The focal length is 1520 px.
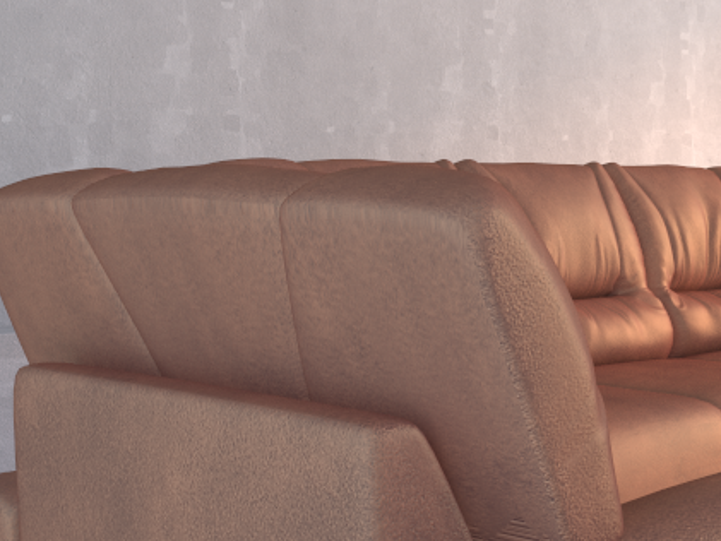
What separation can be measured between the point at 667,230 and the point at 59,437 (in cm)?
273

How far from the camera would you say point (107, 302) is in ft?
5.44

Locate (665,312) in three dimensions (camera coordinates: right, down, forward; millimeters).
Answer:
(803, 112, 3957)

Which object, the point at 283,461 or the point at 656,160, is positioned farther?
the point at 656,160

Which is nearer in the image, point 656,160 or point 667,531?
point 667,531

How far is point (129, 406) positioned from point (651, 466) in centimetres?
163

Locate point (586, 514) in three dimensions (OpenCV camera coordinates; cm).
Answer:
(19, 21, 128)

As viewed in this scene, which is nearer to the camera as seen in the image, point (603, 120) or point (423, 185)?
point (423, 185)

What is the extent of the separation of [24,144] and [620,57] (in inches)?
93.7

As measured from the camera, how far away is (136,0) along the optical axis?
4.21 metres

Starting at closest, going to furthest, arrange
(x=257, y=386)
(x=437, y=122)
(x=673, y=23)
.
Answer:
1. (x=257, y=386)
2. (x=437, y=122)
3. (x=673, y=23)

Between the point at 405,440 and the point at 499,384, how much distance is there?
0.11m

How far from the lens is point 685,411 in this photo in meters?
3.10

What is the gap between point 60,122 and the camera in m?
4.09

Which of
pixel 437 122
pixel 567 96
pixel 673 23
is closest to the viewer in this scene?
pixel 437 122

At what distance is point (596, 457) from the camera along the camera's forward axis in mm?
1285

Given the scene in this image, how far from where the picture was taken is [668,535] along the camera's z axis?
1325mm

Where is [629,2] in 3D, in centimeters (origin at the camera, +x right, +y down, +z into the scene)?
(99, -99, 551)

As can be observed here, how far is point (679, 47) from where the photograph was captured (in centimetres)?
570

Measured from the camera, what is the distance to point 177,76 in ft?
14.1

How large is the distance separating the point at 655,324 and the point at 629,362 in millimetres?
154

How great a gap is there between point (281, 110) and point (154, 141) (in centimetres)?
44

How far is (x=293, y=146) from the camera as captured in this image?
4571mm
